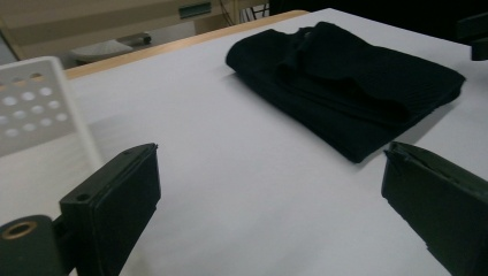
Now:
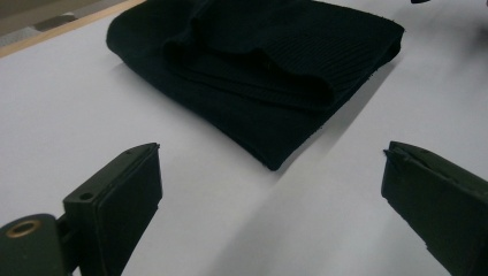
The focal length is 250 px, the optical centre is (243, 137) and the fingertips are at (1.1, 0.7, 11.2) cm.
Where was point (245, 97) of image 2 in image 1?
[336, 110]
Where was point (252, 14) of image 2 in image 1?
[340, 53]
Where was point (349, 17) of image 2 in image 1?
[420, 64]
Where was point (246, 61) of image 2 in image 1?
[336, 86]
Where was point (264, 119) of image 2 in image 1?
[351, 126]
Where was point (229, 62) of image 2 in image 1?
[321, 85]
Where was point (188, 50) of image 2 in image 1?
[294, 71]
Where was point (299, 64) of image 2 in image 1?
[382, 92]
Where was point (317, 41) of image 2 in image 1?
[394, 78]
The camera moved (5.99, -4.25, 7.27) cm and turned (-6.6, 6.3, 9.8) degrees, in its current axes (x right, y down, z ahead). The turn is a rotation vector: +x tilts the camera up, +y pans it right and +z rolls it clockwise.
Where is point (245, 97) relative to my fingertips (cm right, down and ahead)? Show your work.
Match in image 1: (336, 110)
Lens distortion: small
Corrected for the turn = (336, 110) rotated by (6.6, -6.3, -9.8) degrees = (299, 69)
Disparity in x = 299 − 245 = 54 px
Pixels from centre = 299 − 243 = 56 px
Depth = (focal length × move right − pixels from centre × move ahead) / disparity = (250 × 5.99 − 56 × 7.27) / 54 = (1497.5 − 407.12) / 54 = 1090.38 / 54 = 20.2 cm
Right of the camera = (x − centre x) × depth / focal length = (245 − 243) × 20.2 / 250 = 0.2 cm
Down from the camera = (y − centre y) × depth / focal length = (97 − 137) × 20.2 / 250 = -3.2 cm
Offset = (right, down, depth) − fingertips = (0.2, -3.2, 20.2) − (1.1, 0.7, 11.2) = (-0.9, -3.9, 9.0) cm
Would closing now pinch that exact spot? no
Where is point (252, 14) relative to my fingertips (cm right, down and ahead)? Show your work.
Match in image 1: (340, 53)
Lens distortion: small
Corrected for the turn = (340, 53) rotated by (6.6, -6.3, -9.8) degrees = (295, 10)
Disparity in x = 295 − 252 = 43 px
Pixels from centre = 295 − 243 = 52 px
Depth = (focal length × move right − pixels from centre × move ahead) / disparity = (250 × 5.99 − 52 × 7.27) / 43 = (1497.5 − 378.04) / 43 = 1119.46 / 43 = 26.0 cm
Right of the camera = (x − centre x) × depth / focal length = (252 − 243) × 26.0 / 250 = 0.9 cm
Down from the camera = (y − centre y) × depth / focal length = (14 − 137) × 26.0 / 250 = -12.8 cm
Offset = (right, down, depth) − fingertips = (0.9, -12.8, 26.0) − (1.1, 0.7, 11.2) = (-0.2, -13.5, 14.8) cm
Would closing now pinch that exact spot? no
